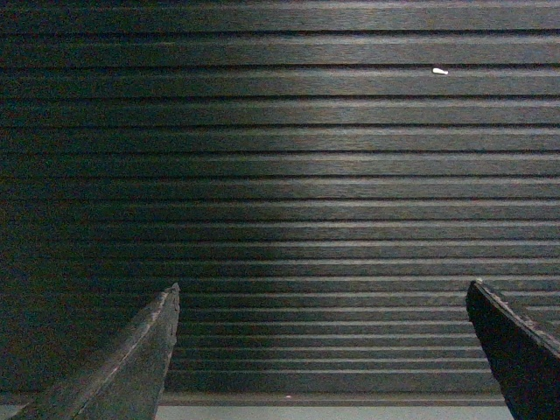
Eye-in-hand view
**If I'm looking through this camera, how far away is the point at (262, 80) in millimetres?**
Roughly 269 mm

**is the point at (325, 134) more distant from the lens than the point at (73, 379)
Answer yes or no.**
Yes

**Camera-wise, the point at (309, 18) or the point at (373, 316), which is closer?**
The point at (309, 18)

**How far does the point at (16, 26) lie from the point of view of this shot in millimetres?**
Roughly 256 mm

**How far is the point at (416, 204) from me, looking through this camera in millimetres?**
Roughly 322 mm

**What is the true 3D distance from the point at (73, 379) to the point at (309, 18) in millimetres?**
Roughly 257 mm

